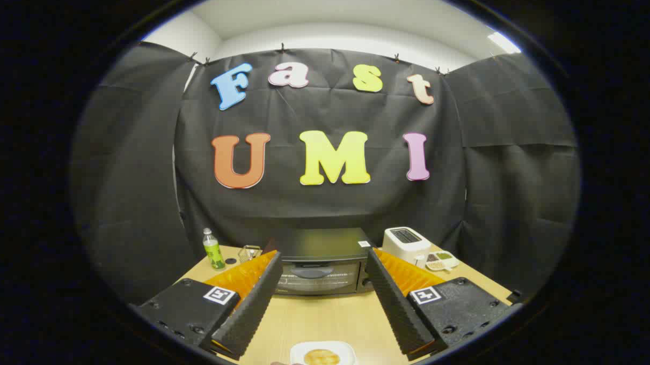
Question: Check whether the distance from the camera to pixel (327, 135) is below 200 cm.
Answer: yes

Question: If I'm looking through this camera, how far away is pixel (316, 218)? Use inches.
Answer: Depth: 31.7 in.

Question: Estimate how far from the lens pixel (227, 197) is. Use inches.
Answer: Roughly 30.5 in.

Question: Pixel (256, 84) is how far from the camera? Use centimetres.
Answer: It's roughly 81.5 cm from the lens.

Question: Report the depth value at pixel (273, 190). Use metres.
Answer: It's about 0.806 m away.

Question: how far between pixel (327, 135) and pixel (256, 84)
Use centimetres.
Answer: roughly 56.8 cm

